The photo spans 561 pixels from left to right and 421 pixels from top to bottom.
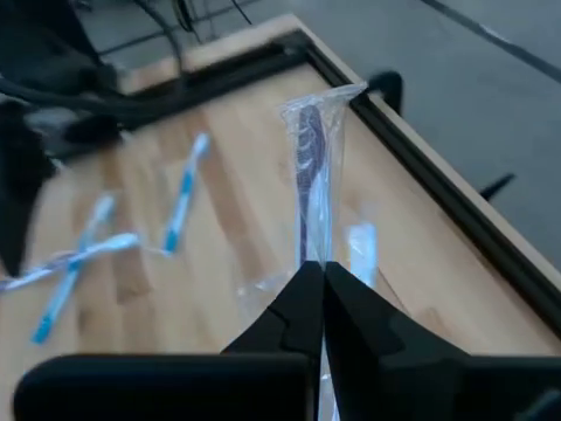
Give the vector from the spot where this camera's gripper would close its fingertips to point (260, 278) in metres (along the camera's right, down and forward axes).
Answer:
(-0.033, 0.052, 0.282)

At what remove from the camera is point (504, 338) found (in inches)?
12.47

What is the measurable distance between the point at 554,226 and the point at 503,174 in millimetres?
276

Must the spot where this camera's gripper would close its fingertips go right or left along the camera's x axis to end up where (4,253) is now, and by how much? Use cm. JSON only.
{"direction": "left", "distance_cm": 14.0}

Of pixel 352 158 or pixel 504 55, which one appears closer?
pixel 352 158

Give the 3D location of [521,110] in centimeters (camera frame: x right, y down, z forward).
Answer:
(110.2, -45.6, 170.3)

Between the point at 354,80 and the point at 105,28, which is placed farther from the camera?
the point at 105,28

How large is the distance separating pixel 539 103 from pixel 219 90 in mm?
1729

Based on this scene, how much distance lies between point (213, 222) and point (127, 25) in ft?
9.541

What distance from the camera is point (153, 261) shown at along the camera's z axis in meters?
0.427

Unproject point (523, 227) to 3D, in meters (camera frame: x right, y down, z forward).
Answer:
(0.878, 0.062, 1.349)

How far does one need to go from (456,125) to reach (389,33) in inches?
34.58

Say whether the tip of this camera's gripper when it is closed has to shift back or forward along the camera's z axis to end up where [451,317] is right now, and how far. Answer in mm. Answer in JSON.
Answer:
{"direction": "forward", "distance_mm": 226}

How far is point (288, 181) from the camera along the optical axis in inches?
18.37

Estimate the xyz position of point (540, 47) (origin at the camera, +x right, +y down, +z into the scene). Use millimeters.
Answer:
(1365, -855, 1954)

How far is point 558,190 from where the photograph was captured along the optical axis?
55.91 inches

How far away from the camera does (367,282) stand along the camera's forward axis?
1.208ft

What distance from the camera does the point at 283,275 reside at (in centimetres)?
38.9

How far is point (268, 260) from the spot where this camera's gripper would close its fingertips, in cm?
29.7

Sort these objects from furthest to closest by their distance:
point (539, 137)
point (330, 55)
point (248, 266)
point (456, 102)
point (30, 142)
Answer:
point (456, 102), point (539, 137), point (330, 55), point (248, 266), point (30, 142)

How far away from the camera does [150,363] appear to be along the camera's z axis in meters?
0.035

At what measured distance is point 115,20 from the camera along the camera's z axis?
2.882 m

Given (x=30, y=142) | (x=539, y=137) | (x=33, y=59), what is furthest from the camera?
(x=539, y=137)

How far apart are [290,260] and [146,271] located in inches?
6.32

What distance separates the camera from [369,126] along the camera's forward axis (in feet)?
1.646

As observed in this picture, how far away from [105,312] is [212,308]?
11.6 centimetres

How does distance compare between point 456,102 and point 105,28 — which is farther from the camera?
point 105,28
